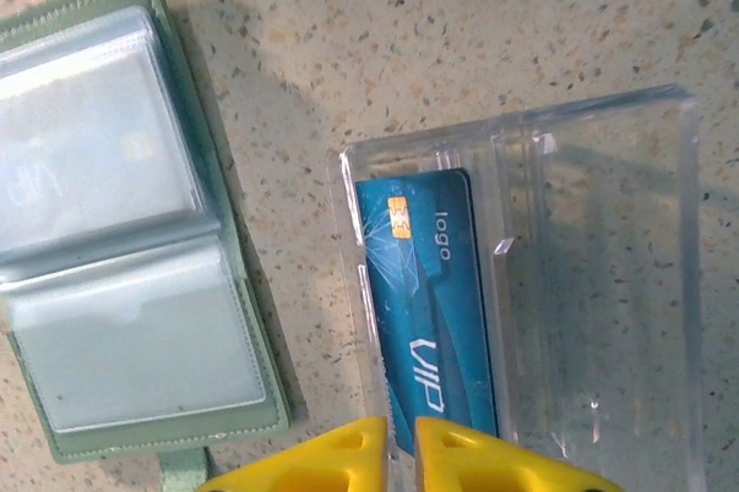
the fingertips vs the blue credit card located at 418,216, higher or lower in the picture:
lower
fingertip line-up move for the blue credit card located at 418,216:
0.4 centimetres to the right, then 3.1 centimetres up
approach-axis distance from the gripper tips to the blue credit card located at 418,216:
4.2 centimetres
